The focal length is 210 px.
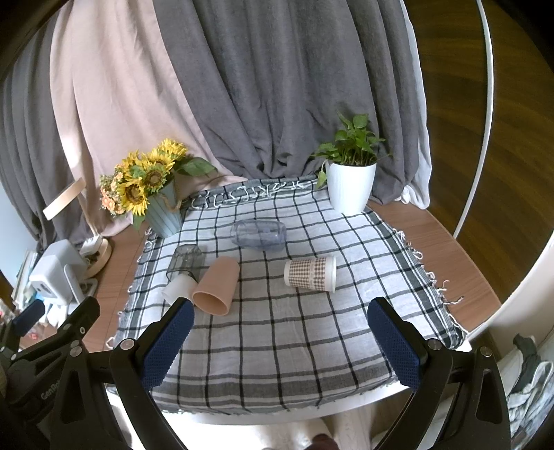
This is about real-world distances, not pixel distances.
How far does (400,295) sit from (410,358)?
1.183 feet

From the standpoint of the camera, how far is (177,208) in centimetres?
55.8

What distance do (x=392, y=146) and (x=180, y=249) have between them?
0.60 m

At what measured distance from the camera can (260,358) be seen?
0.31 meters

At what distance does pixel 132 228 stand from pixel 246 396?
0.71 meters

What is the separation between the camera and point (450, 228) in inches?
18.45

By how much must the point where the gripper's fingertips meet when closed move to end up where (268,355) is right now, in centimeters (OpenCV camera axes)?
(-2.0, 15.7, 18.3)

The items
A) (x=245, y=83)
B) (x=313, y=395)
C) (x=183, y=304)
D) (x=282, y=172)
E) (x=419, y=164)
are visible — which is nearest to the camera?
(x=183, y=304)

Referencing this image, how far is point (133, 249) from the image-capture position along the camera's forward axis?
22.45 inches

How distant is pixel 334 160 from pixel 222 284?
0.38m

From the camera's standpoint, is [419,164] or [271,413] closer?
[271,413]

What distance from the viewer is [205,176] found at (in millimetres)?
645

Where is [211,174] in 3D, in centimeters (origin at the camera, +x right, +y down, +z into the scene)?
(-22.8, -20.9, 66.5)

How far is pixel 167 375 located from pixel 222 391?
0.11m

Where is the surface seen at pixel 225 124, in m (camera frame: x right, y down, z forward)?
(-0.154, -0.316, 0.524)

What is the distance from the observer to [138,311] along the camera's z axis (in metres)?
0.39

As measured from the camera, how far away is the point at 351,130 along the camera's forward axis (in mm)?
471

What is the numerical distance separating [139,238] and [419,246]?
2.747ft

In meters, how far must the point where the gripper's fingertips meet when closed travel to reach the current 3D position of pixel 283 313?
0.26

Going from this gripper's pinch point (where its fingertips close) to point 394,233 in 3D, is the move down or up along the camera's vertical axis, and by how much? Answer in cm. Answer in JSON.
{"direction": "up", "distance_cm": 4.8}

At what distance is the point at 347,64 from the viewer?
39.5cm

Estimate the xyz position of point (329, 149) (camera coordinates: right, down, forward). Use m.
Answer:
(0.115, -0.205, 0.456)

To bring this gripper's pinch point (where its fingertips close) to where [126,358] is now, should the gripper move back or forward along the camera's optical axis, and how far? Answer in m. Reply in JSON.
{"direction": "back", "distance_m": 0.075}

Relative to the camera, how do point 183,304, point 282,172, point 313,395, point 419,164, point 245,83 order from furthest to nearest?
point 282,172
point 419,164
point 245,83
point 313,395
point 183,304

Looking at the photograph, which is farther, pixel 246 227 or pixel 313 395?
pixel 246 227

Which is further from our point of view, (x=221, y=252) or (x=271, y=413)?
(x=221, y=252)

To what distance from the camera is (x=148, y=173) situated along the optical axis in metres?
0.42
